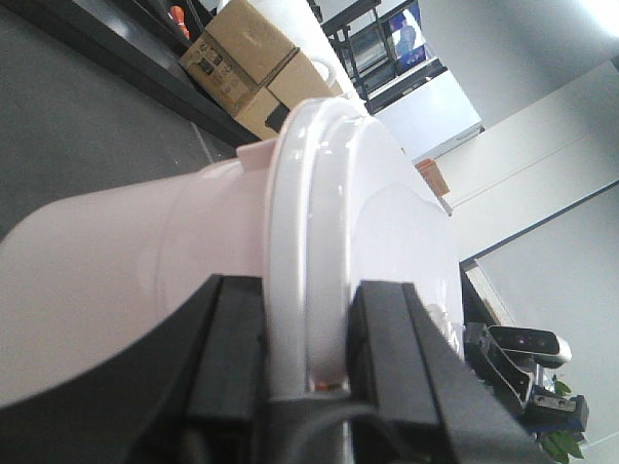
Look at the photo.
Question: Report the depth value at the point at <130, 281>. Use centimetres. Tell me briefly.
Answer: 14.9 cm.

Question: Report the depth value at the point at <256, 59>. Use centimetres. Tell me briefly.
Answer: 124.5 cm.

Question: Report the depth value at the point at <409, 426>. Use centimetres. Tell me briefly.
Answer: 7.2 cm.

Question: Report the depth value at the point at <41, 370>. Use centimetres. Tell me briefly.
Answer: 15.0 cm.

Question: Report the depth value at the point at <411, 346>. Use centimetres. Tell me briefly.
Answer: 8.9 cm.

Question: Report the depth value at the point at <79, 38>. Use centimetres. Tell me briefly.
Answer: 88.8 cm.

